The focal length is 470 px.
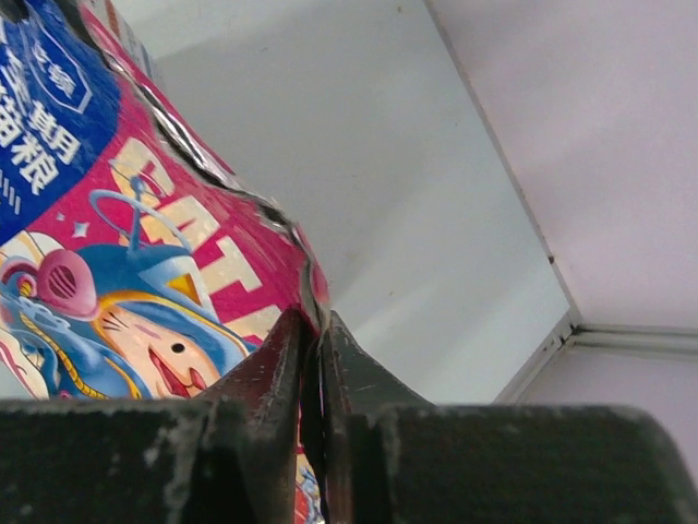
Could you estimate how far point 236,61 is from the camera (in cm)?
43.5

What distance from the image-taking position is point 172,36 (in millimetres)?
404

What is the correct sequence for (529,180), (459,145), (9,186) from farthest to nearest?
1. (529,180)
2. (459,145)
3. (9,186)

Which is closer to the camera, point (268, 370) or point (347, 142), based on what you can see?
point (268, 370)

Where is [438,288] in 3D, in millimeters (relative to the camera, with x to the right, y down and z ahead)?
(103, 31, 553)

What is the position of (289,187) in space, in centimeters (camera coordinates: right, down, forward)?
(-5.9, -7.3, 45.6)

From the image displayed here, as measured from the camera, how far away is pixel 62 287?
0.18 m

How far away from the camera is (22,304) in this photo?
199mm

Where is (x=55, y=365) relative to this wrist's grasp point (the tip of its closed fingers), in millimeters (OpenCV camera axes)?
(-138, 35, 79)

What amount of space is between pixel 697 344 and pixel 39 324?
68.8cm

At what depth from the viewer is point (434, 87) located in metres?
0.57

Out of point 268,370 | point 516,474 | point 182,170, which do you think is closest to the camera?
point 516,474

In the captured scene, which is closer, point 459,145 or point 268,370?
point 268,370

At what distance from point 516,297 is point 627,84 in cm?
27.0

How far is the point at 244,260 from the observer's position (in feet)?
0.48

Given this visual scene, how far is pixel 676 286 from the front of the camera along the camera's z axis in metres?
0.59

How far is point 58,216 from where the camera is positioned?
172 mm

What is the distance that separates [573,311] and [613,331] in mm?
56

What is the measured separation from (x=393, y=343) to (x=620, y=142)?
0.34m

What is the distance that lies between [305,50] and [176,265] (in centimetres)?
38.7

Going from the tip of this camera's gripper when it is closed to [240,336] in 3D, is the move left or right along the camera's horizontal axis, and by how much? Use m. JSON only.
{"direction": "left", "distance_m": 0.025}

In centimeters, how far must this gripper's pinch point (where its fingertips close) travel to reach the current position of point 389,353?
37.1

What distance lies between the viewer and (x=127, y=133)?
0.476ft

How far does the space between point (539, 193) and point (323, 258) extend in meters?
0.34

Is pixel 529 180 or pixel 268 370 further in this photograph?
pixel 529 180

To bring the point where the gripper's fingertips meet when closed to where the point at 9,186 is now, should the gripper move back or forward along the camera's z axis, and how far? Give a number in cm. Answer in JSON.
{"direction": "forward", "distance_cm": 2.6}

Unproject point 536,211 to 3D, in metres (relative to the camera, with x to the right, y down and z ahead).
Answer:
(0.254, -0.069, 0.663)
